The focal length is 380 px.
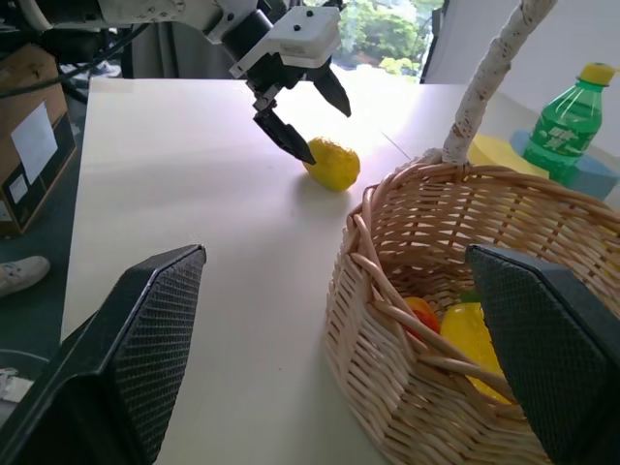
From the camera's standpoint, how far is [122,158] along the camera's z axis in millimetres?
424

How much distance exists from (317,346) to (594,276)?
0.647 ft

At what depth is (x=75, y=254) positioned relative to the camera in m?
0.309

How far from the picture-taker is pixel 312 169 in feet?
1.364

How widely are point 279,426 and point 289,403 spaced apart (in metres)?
0.015

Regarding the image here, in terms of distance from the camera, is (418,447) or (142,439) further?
(418,447)

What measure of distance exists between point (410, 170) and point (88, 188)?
303 mm

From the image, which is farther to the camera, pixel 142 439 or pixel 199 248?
pixel 199 248

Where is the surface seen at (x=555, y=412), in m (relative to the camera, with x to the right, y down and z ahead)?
(0.044, 0.032, 0.068)

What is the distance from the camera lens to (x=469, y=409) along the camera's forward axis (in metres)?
0.151

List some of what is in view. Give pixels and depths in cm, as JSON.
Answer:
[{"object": "round tan wicker basket", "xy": [426, 225], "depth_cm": 29.5}]

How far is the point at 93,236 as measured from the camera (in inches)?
12.83

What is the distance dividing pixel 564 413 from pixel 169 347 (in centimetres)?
7.2

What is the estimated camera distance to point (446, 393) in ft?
0.503

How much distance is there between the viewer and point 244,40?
32.5 cm

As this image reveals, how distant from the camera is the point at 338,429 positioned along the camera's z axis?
22.1 cm

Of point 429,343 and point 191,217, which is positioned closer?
point 429,343

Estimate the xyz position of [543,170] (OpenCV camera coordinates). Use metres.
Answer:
(0.278, -0.072, 0.451)
